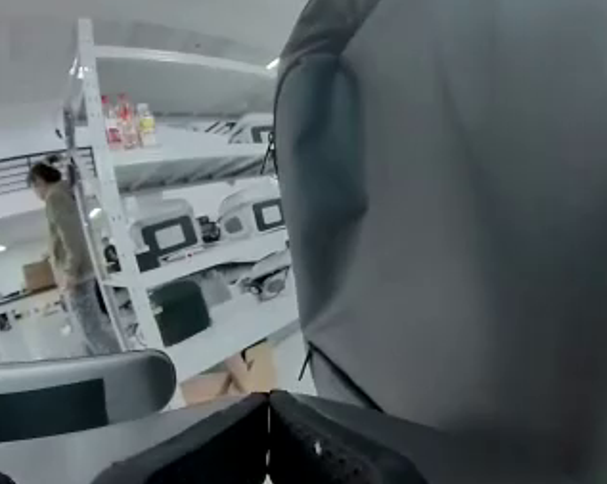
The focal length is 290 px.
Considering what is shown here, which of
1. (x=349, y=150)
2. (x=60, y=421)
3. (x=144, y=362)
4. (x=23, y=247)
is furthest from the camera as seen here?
(x=23, y=247)

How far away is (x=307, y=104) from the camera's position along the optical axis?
0.684ft

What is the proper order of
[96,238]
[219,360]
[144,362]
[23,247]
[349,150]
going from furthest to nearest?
[23,247]
[96,238]
[219,360]
[349,150]
[144,362]

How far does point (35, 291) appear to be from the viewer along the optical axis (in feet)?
4.582

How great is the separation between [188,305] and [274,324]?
40.4cm

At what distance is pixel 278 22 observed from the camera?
2185 mm

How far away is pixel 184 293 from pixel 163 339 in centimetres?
22.6

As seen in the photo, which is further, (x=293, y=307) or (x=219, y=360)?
(x=293, y=307)

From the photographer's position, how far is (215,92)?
1.393 meters

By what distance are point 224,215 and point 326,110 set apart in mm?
1234

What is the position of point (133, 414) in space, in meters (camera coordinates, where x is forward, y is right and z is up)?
(0.084, -0.061, -0.063)

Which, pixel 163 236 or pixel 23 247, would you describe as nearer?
pixel 163 236

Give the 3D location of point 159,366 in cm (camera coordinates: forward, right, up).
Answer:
(9.8, -5.6, -4.9)

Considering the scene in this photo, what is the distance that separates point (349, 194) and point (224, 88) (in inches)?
57.96

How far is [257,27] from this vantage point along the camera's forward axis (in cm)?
201.3

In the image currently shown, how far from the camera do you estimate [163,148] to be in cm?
93.3

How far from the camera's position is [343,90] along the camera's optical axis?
7.82 inches

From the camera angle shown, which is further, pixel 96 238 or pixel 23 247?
pixel 23 247

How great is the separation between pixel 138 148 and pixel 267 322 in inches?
36.20

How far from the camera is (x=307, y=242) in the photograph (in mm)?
228

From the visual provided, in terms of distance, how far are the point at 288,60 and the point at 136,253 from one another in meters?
0.935

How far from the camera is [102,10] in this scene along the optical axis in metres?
1.209

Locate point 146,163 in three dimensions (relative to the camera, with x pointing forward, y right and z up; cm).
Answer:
(90.5, -54.5, 28.3)
